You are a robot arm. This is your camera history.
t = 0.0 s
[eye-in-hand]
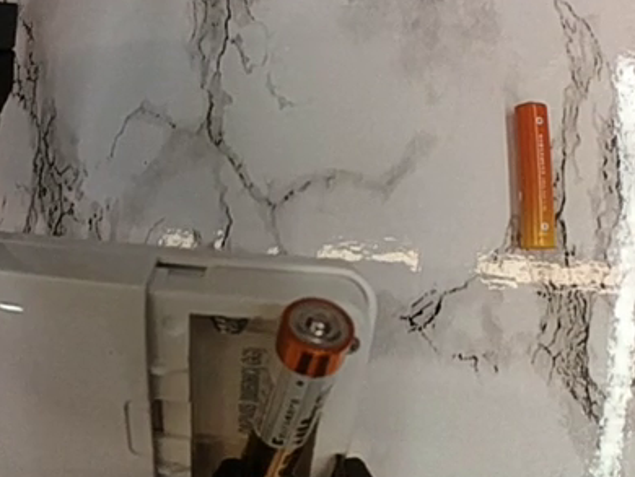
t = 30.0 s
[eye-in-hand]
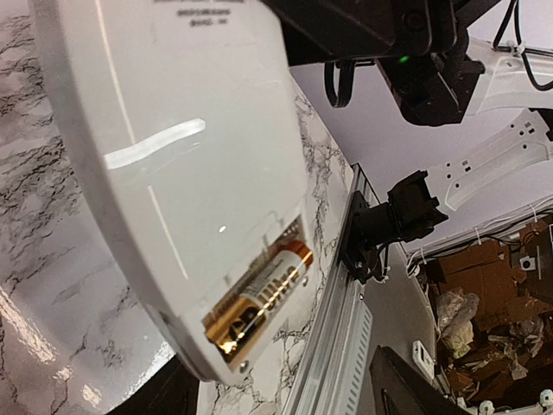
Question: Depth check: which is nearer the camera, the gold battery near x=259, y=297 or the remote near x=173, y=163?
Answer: the remote

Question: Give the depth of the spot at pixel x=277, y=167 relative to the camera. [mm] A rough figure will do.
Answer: 67mm

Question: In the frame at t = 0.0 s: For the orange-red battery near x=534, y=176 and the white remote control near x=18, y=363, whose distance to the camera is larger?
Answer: the orange-red battery

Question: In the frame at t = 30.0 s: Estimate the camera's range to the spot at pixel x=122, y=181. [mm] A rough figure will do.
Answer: 36mm

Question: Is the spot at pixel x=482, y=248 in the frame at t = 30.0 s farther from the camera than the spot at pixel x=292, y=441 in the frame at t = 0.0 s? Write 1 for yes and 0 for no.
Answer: 1

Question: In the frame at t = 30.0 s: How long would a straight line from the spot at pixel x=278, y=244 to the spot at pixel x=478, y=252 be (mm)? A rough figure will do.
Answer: 2391mm

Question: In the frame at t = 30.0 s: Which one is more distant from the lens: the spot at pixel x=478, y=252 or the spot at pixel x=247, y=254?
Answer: the spot at pixel x=478, y=252

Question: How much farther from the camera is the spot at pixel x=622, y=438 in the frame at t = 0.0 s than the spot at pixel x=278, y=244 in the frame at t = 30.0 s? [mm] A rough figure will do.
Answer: 65mm

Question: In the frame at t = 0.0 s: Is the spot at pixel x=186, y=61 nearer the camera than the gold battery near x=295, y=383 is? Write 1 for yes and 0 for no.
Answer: 0

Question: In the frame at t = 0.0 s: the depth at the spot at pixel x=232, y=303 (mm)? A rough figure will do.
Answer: 80mm

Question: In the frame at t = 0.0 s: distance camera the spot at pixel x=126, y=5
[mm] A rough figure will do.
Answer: 195mm

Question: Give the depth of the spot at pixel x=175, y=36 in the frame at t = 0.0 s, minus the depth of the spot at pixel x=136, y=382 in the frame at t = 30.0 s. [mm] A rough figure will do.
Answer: 53mm

